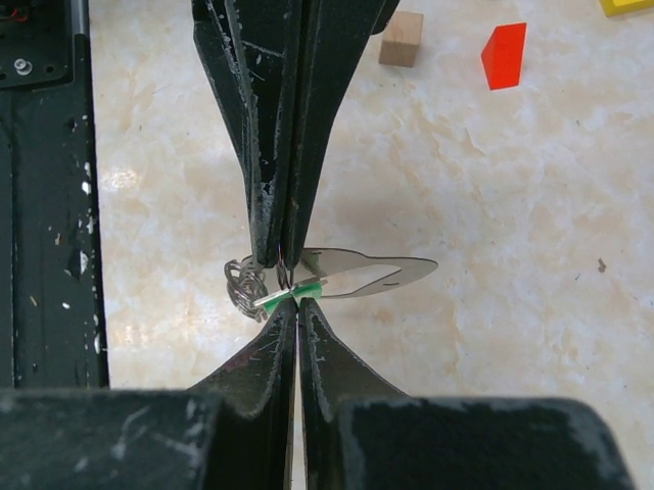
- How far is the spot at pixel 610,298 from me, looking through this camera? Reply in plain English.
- 339 millimeters, roughly.
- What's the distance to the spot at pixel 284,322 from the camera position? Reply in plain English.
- About 116 millimeters from the camera.
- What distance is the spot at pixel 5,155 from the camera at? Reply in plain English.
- Looks like 349 millimeters.
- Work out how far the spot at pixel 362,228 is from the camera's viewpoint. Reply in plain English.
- I'd estimate 348 millimeters.
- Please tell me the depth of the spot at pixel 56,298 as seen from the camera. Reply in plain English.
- I'd estimate 329 millimeters.
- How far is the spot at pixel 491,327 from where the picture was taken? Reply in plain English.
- Maybe 332 millimeters.
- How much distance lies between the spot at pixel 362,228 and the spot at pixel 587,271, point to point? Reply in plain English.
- It's about 175 millimeters.
